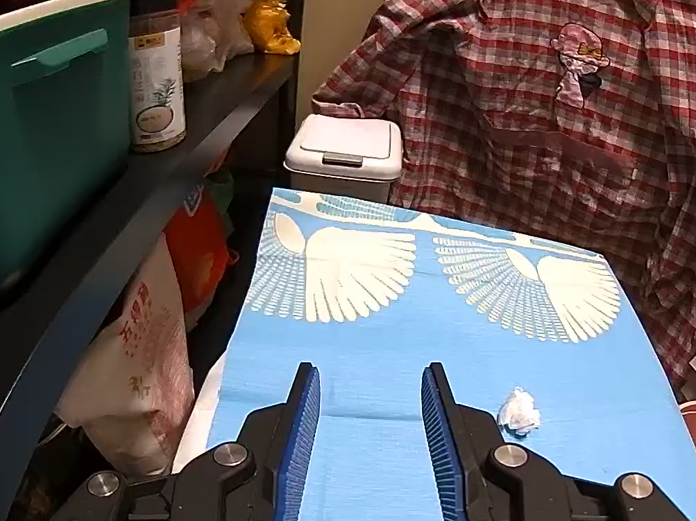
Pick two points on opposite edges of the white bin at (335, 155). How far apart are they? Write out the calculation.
Real size ≈ 18.6 cm
Opposite edges: (290, 146), (401, 164)
Size in pixels = √((401 - 290)² + (164 - 146)²) = 112 px
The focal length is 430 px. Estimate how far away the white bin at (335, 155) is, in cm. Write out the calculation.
Distance from the camera = focal length · real size / size in pixels = 430 · 18.6 / 112 = 71.4 cm
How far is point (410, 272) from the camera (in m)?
0.487
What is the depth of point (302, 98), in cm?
81.3
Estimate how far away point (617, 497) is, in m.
0.062
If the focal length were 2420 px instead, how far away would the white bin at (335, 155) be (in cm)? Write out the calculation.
Distance from the camera = focal length · real size / size in pixels = 2420 · 18.6 / 112 = 401.9 cm
